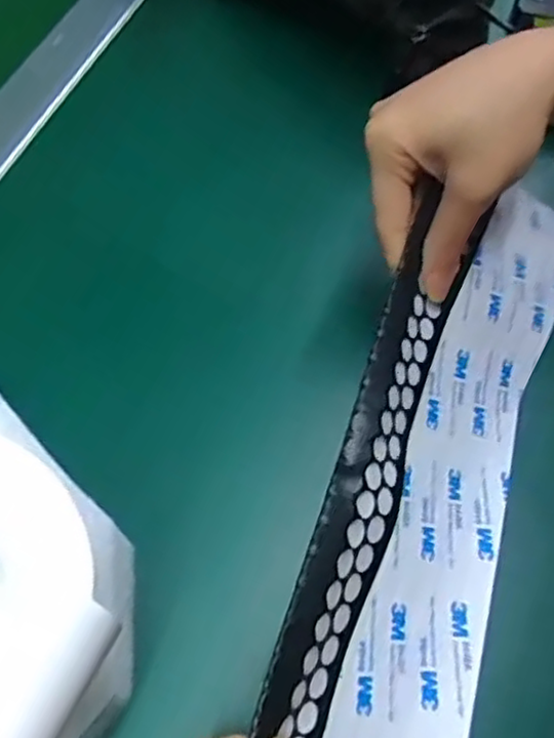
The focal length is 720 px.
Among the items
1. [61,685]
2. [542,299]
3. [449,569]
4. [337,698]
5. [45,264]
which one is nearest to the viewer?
[61,685]

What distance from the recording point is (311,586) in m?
0.245

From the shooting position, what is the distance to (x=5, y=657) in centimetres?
18.6

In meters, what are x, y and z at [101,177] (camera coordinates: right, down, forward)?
(-0.148, -0.162, 0.602)

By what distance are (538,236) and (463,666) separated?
192 millimetres

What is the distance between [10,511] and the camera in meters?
0.192

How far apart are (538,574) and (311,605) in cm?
27.7

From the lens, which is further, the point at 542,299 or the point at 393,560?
the point at 542,299

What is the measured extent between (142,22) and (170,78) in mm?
46

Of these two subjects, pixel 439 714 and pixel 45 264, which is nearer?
pixel 439 714

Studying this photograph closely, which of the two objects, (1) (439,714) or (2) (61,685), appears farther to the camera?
(1) (439,714)

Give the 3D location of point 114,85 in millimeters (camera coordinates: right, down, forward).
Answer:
(-128, -223, 554)

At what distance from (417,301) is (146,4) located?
351 millimetres

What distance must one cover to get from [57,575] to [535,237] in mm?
255

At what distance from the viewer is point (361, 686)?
0.262 meters

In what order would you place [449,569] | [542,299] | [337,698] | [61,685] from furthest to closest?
[542,299], [449,569], [337,698], [61,685]

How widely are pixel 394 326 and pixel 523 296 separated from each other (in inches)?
3.22

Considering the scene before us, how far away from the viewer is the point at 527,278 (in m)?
0.326

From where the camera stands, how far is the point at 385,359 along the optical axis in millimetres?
275

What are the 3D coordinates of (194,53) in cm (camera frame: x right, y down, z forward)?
(-6.2, -23.8, 52.7)

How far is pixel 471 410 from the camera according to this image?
0.309m

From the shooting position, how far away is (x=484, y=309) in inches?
12.28

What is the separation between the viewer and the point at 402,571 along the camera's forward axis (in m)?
0.278
